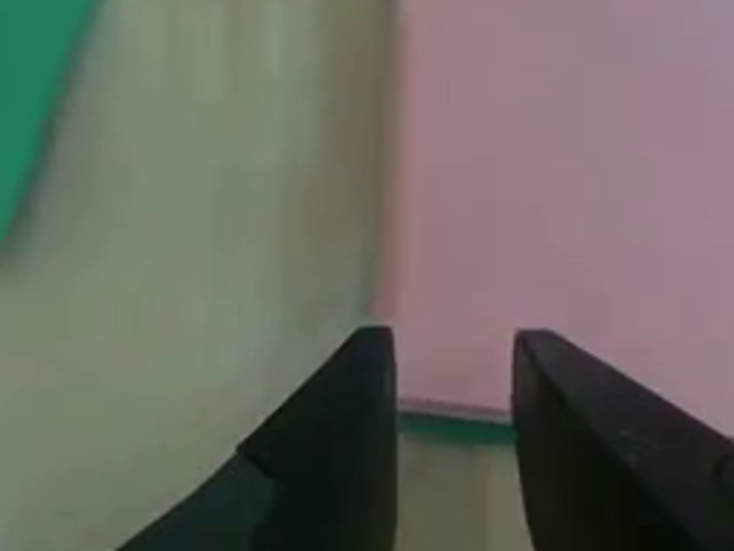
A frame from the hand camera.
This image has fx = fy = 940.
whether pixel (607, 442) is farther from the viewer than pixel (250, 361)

No.

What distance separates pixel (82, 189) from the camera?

13.2 centimetres.

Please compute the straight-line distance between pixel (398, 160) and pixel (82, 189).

4.6 centimetres.

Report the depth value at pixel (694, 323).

14.5 centimetres.

